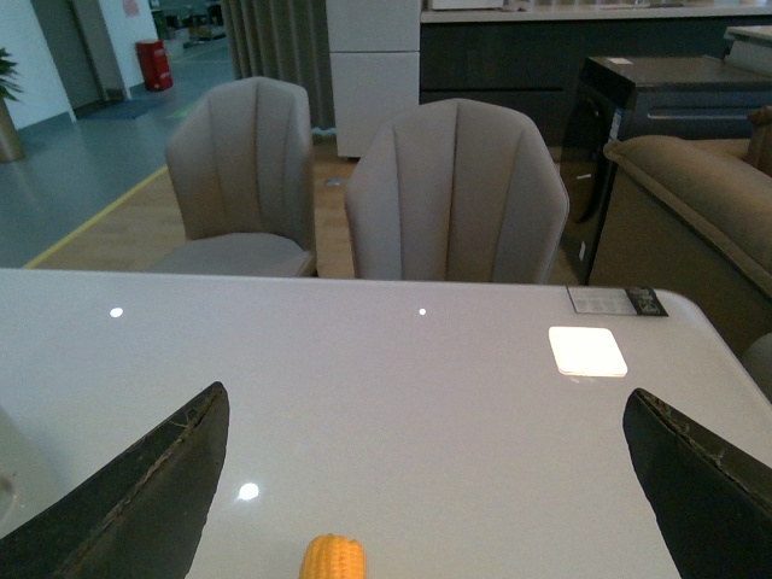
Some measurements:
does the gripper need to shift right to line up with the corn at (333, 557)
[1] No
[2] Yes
1
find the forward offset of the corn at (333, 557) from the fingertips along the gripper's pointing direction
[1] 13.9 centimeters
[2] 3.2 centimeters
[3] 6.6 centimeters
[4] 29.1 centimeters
1
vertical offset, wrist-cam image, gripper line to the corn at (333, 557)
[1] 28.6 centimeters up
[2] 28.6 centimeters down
2
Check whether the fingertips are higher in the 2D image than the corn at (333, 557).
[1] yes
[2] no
1
